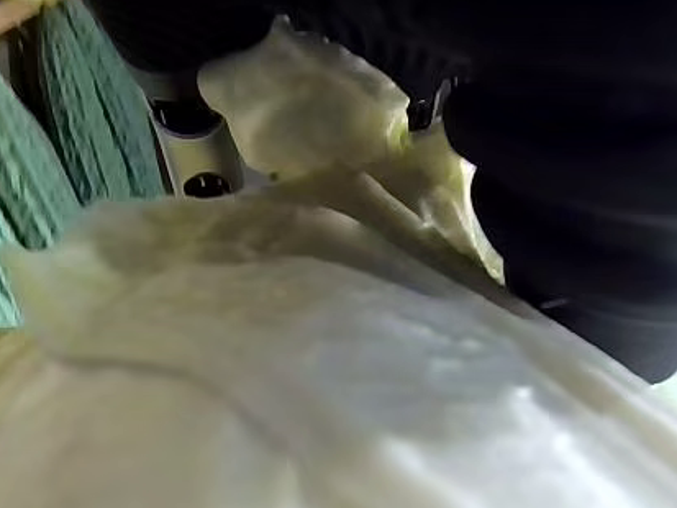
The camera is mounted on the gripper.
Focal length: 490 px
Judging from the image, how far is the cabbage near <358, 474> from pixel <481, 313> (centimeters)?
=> Approximately 3.6cm.
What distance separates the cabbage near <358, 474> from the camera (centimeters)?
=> I'd estimate 6.6cm.
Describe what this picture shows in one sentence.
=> A blurry close-up shows a pale, creased, leaf-like surface filling the lower part of the view, with dark gripper parts above it and teal strands at the left.
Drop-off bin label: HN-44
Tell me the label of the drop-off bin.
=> The drop-off bin is labelled HN-44.
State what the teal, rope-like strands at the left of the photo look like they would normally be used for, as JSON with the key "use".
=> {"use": "mopping or cleaning floors"}
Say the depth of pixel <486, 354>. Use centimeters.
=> Maybe 8.0cm.
